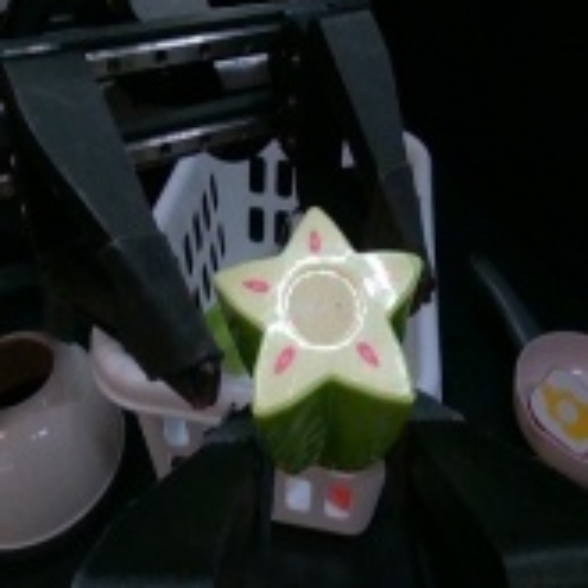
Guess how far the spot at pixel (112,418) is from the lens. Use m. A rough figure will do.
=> ~0.38m
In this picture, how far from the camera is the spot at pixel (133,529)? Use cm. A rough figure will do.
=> ~8cm
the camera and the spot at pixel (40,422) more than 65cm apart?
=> nope
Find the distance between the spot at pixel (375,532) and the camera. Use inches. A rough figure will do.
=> ~15in
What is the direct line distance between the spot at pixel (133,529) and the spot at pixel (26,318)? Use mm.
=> ~362mm
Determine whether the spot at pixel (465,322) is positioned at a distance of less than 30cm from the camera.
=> nope
